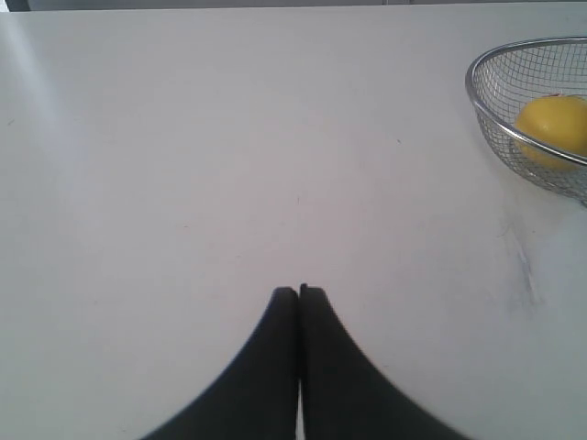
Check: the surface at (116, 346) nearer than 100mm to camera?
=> no
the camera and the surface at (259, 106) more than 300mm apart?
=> yes
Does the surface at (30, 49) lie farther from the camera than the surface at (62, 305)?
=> yes
